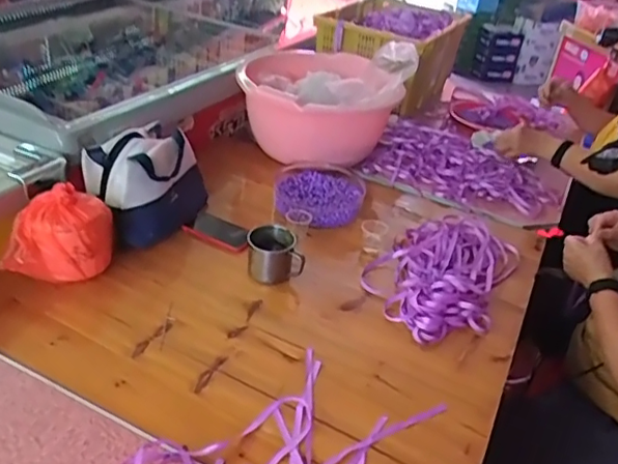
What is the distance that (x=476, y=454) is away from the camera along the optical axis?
0.778 metres

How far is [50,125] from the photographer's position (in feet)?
3.684

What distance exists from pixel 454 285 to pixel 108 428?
58.4 cm

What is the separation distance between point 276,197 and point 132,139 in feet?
1.072

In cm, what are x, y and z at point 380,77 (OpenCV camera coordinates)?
(18.9, -41.3, 157.2)

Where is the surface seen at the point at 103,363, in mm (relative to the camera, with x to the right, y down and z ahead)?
(-296, 189, 848)

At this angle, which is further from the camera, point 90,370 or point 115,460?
point 90,370

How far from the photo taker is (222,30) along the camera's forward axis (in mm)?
2257

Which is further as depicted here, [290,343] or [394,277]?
[394,277]

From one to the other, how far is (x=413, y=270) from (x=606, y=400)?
391 millimetres

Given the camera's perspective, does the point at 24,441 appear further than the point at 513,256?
No

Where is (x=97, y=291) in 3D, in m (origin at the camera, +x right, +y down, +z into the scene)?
(-0.349, 0.099, 0.976)

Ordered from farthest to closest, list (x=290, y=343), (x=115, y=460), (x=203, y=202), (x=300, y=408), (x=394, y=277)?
(x=203, y=202), (x=394, y=277), (x=290, y=343), (x=300, y=408), (x=115, y=460)

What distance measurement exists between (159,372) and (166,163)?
410 millimetres

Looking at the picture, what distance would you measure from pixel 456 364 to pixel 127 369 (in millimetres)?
502

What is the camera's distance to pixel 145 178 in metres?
1.037

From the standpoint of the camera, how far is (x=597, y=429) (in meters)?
0.996

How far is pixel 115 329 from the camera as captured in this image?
35.75 inches

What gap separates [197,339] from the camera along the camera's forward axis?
915 millimetres

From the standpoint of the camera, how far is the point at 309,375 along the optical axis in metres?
0.860

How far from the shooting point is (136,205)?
1.046 meters

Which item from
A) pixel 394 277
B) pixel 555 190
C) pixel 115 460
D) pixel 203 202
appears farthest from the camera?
pixel 555 190

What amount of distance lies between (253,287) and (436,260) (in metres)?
0.351
